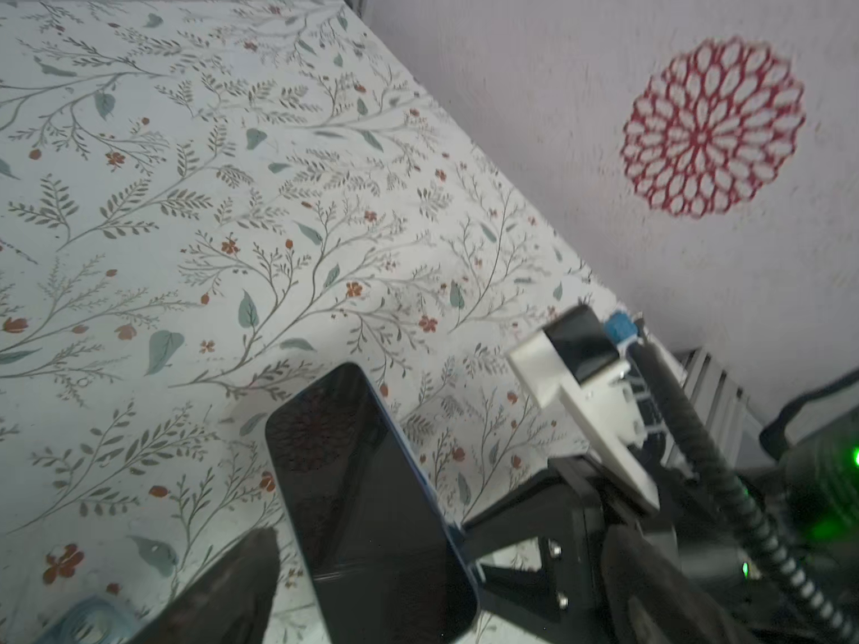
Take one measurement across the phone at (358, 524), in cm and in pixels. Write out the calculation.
Physical span ~ 6.8 cm
Opposite edges: (300, 547), (434, 496)
Span in pixels = sqrt((434 - 300)**2 + (547 - 496)**2) = 143 px
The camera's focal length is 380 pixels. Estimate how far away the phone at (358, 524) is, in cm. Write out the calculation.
Depth = focal length * physical span / span in pixels = 380 * 6.8 / 143 = 18.1 cm
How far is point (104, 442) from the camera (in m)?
0.230
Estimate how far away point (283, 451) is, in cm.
20.1
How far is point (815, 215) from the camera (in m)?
0.401
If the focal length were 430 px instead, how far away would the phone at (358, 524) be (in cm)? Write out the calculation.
Depth = focal length * physical span / span in pixels = 430 * 6.8 / 143 = 20.4 cm
